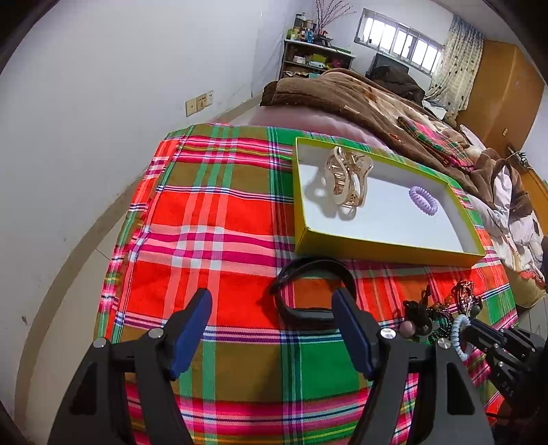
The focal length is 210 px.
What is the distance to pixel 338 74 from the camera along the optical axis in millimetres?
863

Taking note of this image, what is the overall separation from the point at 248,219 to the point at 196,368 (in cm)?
13.1

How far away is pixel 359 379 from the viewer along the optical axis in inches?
4.73

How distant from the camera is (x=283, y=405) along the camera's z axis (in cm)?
10.6

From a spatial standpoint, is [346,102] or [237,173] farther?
[346,102]

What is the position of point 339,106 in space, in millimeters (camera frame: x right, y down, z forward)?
(163, -308, 414)

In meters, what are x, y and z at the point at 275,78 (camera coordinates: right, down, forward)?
(0.049, -1.619, 1.725)

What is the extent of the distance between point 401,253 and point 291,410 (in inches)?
6.32

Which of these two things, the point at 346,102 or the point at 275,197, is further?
the point at 346,102

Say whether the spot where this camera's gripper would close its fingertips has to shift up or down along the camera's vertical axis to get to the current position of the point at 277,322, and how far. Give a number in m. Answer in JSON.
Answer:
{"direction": "down", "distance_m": 0.027}

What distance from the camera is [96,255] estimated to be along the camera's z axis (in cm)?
64.5

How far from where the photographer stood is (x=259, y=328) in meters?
0.135

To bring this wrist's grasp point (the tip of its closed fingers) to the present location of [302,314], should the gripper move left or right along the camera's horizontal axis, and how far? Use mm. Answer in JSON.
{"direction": "right", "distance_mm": 21}

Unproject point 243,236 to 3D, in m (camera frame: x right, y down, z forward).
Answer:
(-0.023, 0.000, 0.178)

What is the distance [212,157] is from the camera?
0.240m

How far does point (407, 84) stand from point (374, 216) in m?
2.399

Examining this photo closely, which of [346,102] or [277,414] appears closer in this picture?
[277,414]

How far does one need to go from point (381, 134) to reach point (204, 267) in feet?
1.659

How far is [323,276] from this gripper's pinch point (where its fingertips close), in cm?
5.7

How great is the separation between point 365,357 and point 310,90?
54.8cm

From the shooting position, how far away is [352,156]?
0.687 feet

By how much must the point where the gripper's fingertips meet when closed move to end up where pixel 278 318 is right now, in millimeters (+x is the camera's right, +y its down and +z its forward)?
(6, 24, 12)

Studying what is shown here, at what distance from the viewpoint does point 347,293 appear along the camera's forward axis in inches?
4.04

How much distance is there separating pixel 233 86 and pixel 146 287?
149.6 cm

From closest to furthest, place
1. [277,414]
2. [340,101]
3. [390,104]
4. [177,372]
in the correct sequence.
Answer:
[177,372]
[277,414]
[340,101]
[390,104]

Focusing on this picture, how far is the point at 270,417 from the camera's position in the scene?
100 mm

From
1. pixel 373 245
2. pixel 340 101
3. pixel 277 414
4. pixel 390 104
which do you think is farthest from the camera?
pixel 390 104
